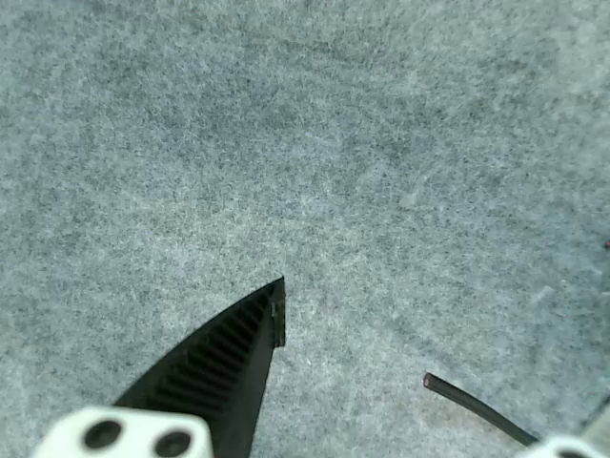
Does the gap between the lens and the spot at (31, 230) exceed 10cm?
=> Yes.
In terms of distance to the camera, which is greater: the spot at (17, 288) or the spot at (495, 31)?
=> The spot at (17, 288).
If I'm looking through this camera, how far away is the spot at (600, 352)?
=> About 16.3cm.
